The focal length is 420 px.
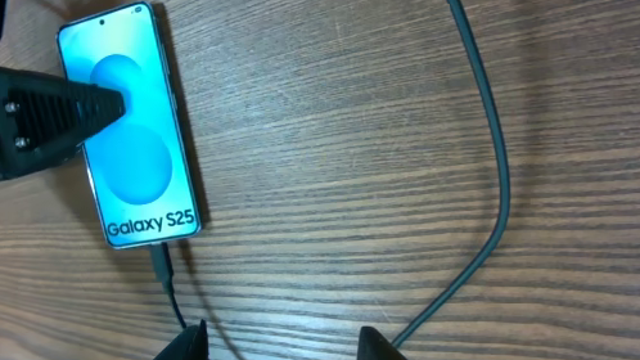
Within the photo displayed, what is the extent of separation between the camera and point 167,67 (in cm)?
24.6

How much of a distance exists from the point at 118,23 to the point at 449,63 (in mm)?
190

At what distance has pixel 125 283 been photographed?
0.305 m

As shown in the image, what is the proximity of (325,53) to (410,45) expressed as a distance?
0.133 ft

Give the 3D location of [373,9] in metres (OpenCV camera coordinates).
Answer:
(0.023, -0.076, 0.191)

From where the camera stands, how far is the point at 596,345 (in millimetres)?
175

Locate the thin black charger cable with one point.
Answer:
[503, 156]

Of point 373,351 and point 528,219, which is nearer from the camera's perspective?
point 373,351

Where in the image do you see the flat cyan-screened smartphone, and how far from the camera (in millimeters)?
(138,169), 255 millimeters

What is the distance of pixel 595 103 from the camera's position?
162 mm

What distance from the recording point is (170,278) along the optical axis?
0.276m

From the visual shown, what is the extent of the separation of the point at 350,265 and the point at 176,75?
0.499 feet

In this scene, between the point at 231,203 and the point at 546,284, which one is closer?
the point at 546,284

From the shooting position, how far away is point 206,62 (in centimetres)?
23.7

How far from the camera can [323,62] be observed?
20.6cm

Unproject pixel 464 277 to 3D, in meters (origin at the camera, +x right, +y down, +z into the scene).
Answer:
(0.064, 0.044, 0.192)

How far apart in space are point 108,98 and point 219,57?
7.4cm

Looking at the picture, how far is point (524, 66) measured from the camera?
0.170 meters

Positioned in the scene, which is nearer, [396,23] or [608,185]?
[608,185]
